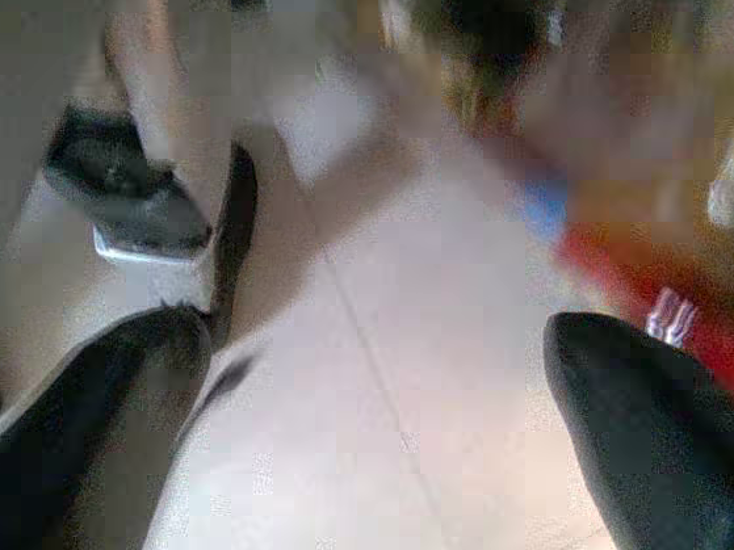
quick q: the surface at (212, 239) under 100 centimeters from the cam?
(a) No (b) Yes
(b) Yes
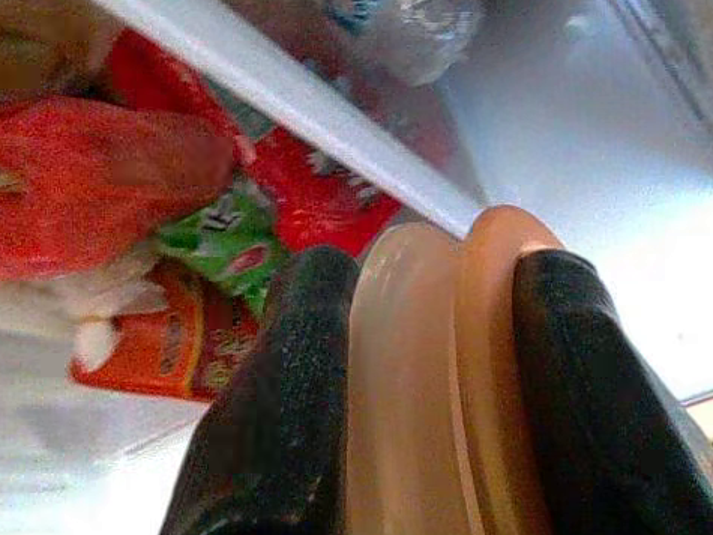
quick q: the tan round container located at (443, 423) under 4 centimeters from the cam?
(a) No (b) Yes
(a) No
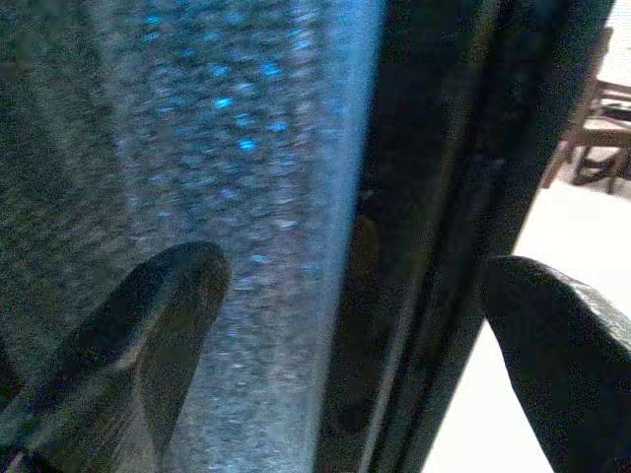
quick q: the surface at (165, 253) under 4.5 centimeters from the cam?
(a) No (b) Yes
(a) No
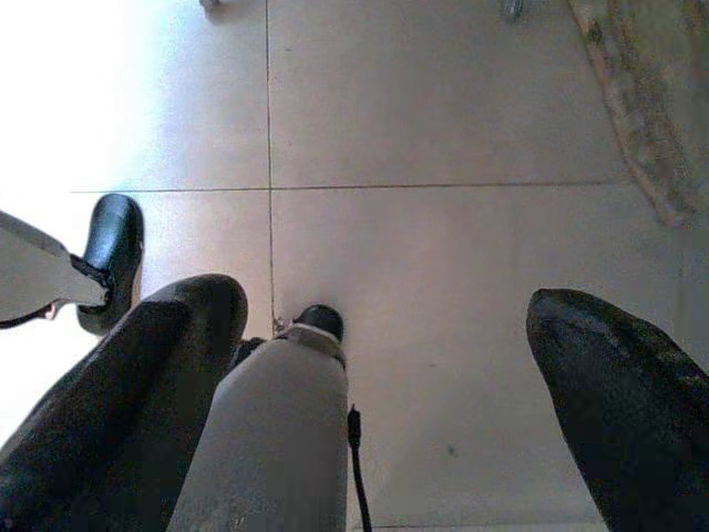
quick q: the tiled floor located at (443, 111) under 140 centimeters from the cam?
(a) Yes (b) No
(a) Yes
